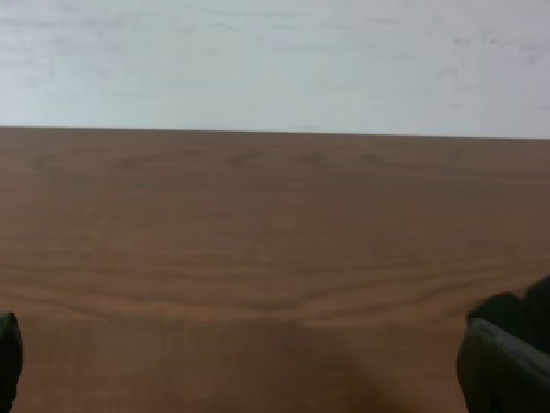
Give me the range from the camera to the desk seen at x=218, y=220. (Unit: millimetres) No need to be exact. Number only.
432
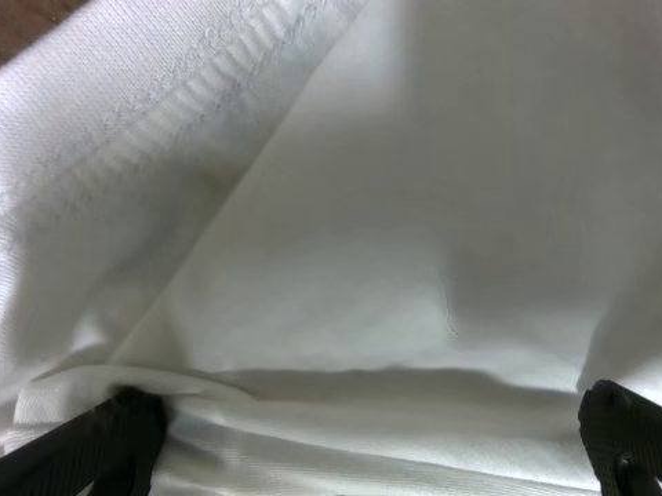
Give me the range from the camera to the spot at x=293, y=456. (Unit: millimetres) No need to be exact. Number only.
105
